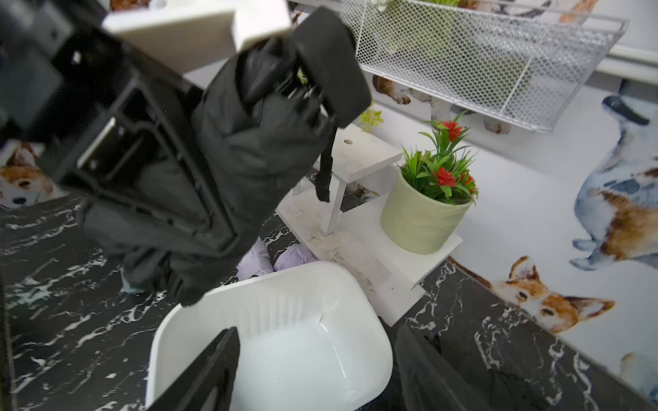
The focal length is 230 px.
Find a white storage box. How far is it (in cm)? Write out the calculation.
Position in the image: (167, 320)
Edge pixels: (154, 336), (387, 336)
Size in pixels = 387 - 154 = 233 px
Physical size ≈ 25.6 cm
Distance = focal length × physical size / size in pixels = 230 × 25.6 / 233 = 25.3 cm
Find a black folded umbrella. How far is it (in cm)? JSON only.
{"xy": [249, 142], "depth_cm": 11.3}
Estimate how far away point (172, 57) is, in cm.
12.0
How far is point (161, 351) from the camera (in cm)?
23.6
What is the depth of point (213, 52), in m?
0.128
